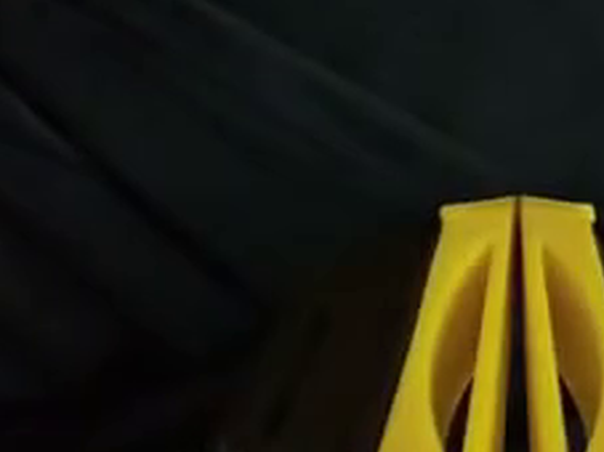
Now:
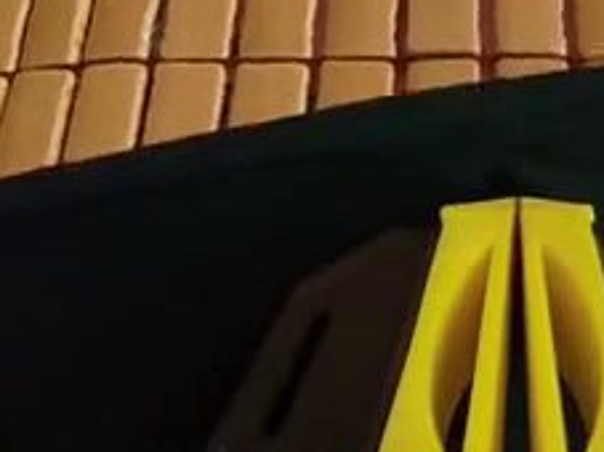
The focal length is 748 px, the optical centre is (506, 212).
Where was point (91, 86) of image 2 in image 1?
out of view
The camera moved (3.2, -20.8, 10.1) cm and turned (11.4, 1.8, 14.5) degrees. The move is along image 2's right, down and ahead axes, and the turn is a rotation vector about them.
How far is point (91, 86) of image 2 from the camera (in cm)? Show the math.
In image 1: out of view, so can't triangulate
Depth: about 19.3 cm
